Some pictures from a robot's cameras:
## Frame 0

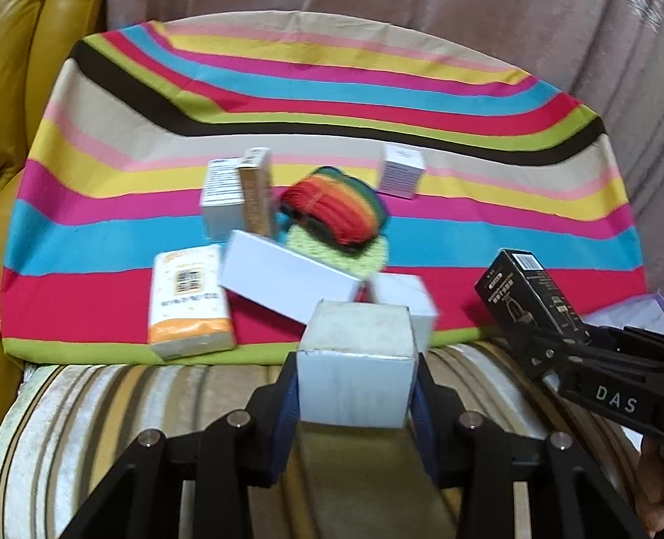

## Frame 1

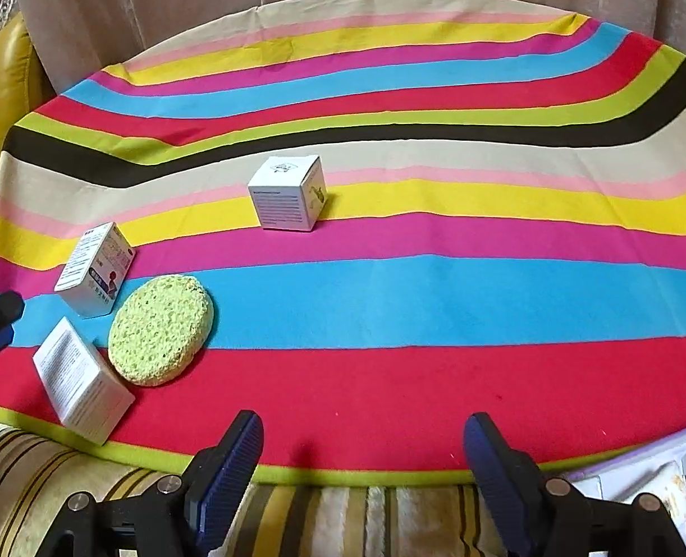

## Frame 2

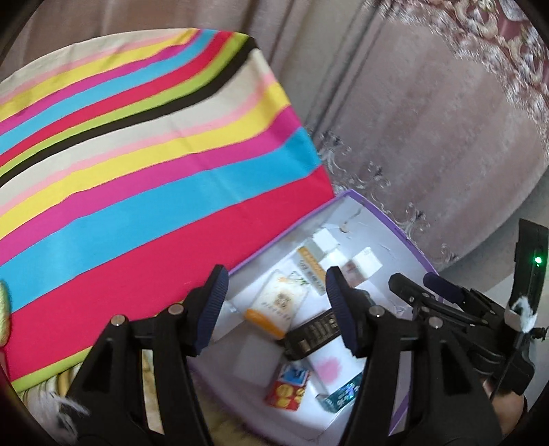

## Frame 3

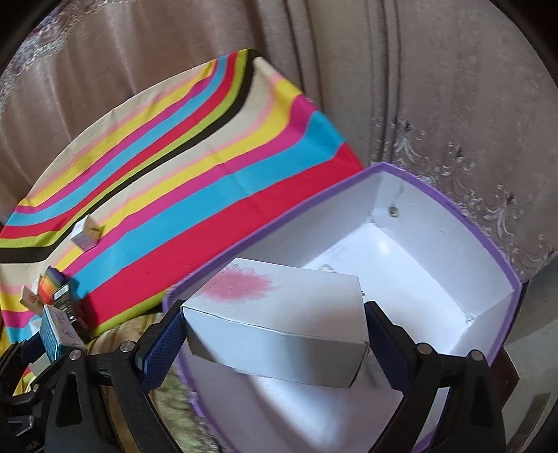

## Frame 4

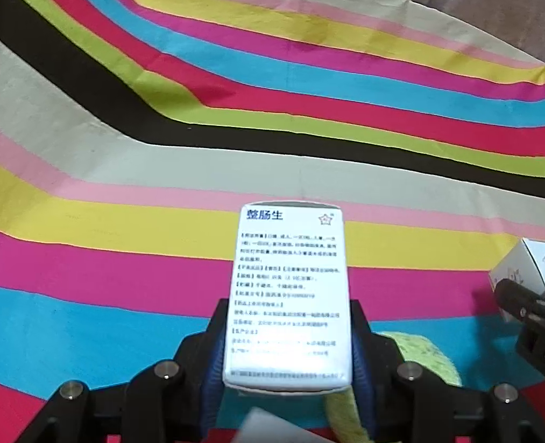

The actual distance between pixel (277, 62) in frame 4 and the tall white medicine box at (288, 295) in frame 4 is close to 41.0 cm.
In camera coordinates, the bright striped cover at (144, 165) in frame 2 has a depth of 22.6 cm.
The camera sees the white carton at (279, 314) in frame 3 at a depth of 9.5 cm.
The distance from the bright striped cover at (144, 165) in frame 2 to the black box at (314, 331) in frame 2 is 30.1 cm.
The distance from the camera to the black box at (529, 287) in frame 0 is 16.3 cm.
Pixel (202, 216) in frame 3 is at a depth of 25.3 cm.
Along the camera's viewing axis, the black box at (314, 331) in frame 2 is 23.1 cm out.
